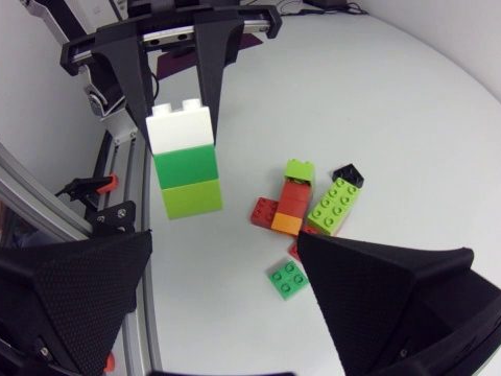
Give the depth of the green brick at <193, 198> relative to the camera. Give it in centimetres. 12.5 centimetres
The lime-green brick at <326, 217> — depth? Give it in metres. 0.225 metres
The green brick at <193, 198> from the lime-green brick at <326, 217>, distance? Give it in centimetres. 15.7 centimetres
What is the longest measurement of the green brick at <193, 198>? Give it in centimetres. 3.0 centimetres
